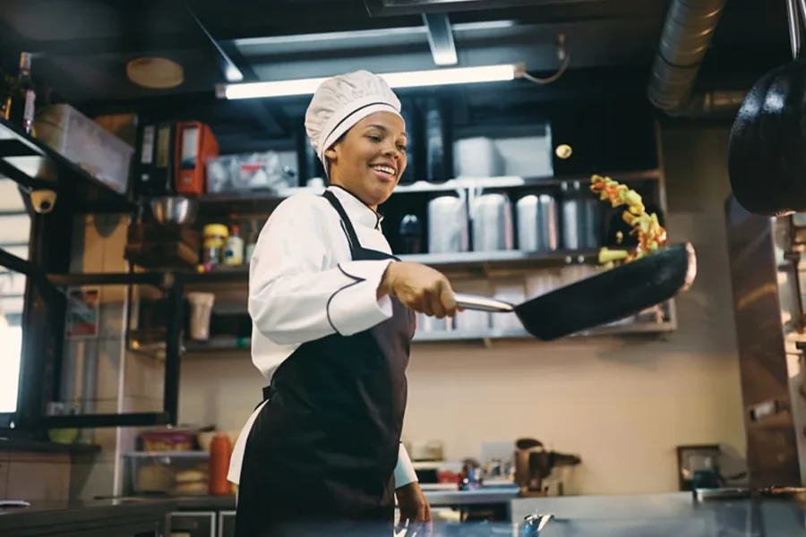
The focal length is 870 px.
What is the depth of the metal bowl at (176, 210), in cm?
383.2
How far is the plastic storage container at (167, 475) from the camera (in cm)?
368.8
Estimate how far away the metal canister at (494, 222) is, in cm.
373.4
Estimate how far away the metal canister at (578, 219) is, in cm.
368.2
